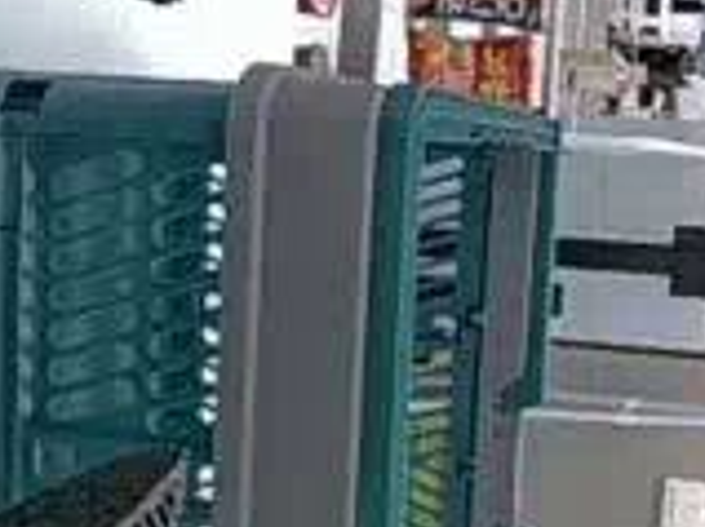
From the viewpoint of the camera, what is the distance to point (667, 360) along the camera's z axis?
86.59 inches

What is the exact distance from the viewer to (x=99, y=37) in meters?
0.570

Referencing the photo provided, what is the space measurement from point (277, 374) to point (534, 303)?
11.87 inches

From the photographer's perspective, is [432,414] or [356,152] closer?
[356,152]

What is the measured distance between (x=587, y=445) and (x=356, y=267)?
2108 mm

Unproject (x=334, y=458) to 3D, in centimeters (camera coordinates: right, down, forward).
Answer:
(-0.4, 6.0, 30.8)

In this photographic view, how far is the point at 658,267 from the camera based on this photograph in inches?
57.40

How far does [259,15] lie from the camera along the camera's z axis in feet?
2.509

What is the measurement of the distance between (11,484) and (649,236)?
2039mm

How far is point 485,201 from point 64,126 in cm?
30.5

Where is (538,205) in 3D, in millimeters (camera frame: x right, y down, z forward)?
(113, -35, 574)

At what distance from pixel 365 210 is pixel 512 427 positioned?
33.1 centimetres

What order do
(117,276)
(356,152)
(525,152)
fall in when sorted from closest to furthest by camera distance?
(356,152), (117,276), (525,152)

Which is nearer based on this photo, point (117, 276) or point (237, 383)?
point (237, 383)

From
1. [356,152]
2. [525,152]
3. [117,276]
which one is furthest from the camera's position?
[525,152]

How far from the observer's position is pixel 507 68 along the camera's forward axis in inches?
64.54

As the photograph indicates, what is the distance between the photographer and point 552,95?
144.1 cm

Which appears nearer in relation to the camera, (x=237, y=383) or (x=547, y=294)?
(x=237, y=383)

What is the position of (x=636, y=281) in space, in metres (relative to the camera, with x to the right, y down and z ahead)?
(0.681, 0.045, 2.235)

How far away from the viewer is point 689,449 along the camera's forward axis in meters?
2.190

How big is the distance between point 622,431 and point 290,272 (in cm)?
209.4

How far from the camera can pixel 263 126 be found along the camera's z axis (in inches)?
11.92

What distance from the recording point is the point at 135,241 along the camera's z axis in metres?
0.348
